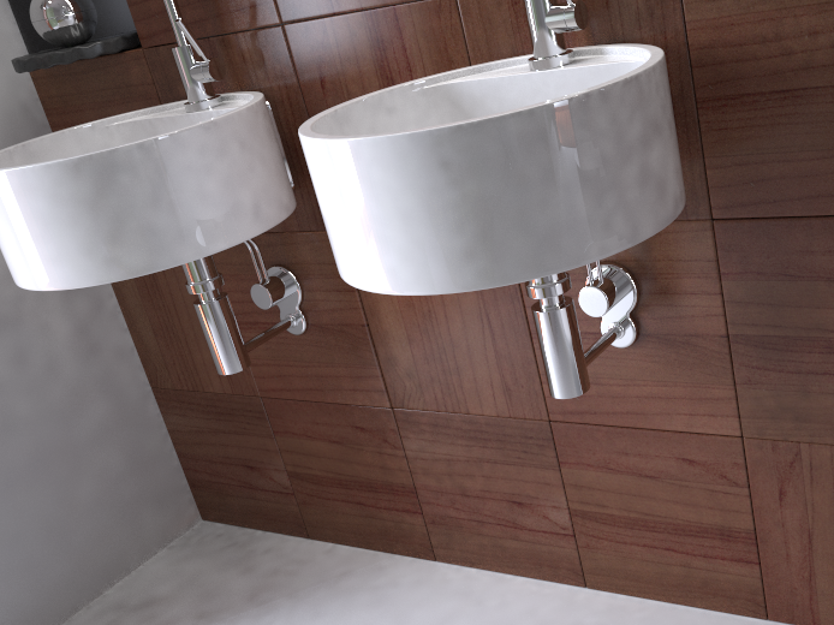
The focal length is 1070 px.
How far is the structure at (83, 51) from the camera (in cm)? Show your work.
Opposite edges: (13, 66), (139, 39)
Actual span ≈ 21.8 cm
Apparent span = √((139 − 13)² + (66 − 39)²) = 129 px
Distance = focal length × actual span ÷ apparent span = 1070 × 21.8 ÷ 129 = 180.8 cm
